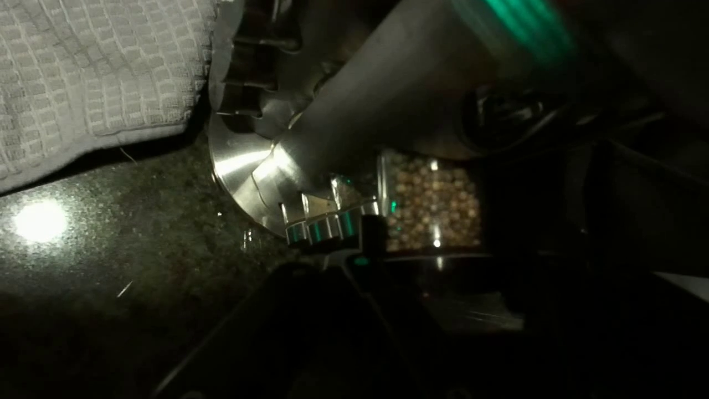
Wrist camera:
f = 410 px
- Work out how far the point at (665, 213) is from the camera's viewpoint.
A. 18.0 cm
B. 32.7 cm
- B
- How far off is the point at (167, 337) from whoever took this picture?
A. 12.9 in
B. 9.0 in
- A
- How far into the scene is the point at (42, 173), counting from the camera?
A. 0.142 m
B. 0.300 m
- B
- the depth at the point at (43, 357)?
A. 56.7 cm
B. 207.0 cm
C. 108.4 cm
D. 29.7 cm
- D
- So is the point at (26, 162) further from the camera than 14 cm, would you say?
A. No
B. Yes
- B
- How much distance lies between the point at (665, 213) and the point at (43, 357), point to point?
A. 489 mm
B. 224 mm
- A
